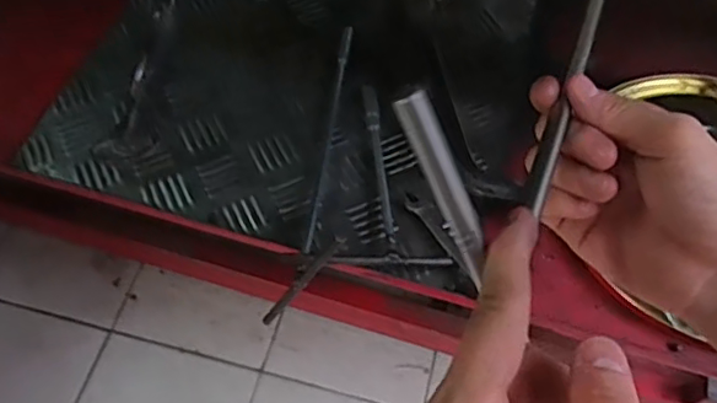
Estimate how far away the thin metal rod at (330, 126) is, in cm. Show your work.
Edge pixels: (349, 26), (307, 255)
Physical span ≈ 20.5 cm
Span in pixels = √((349 − 307)² + (255 − 26)²) = 233 px
Focal length ≈ 690 px
Distance = focal length × physical span / span in pixels = 690 × 20.5 / 233 = 60.7 cm
